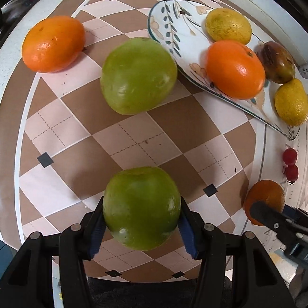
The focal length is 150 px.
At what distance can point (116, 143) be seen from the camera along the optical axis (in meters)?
0.12

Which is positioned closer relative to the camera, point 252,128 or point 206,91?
point 206,91

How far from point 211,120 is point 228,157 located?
4.3cm

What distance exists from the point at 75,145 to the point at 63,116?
0.03 metres

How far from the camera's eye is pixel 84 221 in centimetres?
7.7

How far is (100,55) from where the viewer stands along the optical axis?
11.0 centimetres

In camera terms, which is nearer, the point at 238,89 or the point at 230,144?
the point at 238,89

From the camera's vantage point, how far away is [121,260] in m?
0.12

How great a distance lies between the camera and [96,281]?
11.2 cm

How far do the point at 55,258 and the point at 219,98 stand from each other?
0.28m

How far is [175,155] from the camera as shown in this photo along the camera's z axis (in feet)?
0.42

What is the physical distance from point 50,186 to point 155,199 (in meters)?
0.10

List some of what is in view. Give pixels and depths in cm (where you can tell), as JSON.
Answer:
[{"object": "round green fruit", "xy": [141, 208], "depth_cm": 7.4}, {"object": "loose bright orange", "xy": [53, 44]}, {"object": "checked desk", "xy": [164, 133], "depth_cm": 12.4}]

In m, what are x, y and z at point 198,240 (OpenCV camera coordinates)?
(0.025, 0.047, 0.067)

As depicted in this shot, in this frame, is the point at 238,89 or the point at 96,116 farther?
the point at 96,116

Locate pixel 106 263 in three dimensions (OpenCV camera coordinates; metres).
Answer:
(-0.048, 0.116, 0.116)

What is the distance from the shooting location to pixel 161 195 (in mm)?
80

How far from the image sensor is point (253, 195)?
0.12 m
